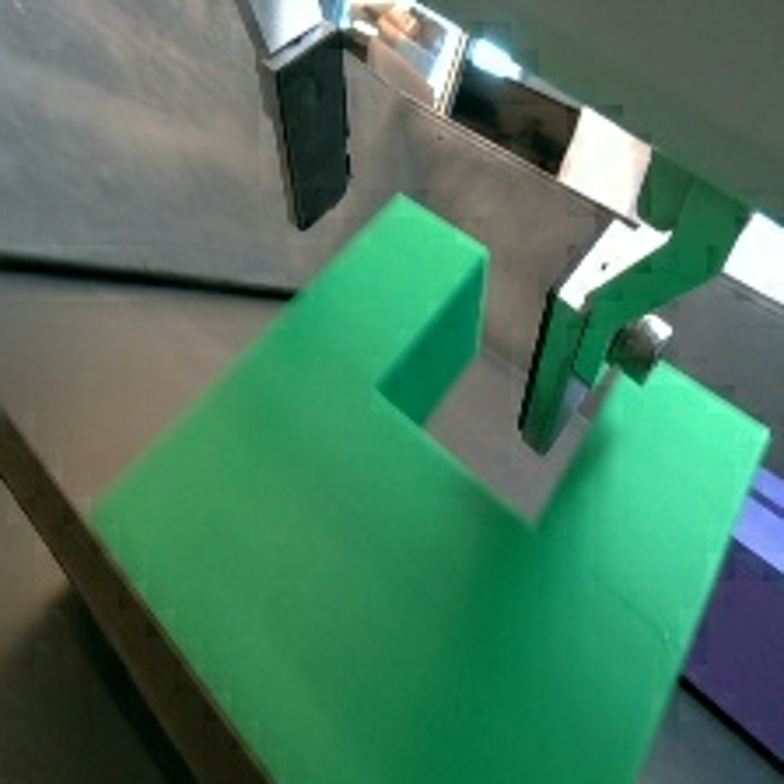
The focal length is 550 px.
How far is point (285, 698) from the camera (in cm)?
9.5
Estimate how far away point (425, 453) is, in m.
0.12
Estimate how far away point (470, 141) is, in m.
0.60
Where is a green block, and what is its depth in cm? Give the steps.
Location: (421, 666)
Edges: (187, 410), (659, 712)
Size in pixels = √((659 - 187)² + (712 - 410)²) = 560 px
Real size ≈ 10.6 cm
Distance = focal length · real size / size in pixels = 550 · 10.6 / 560 = 10.4 cm
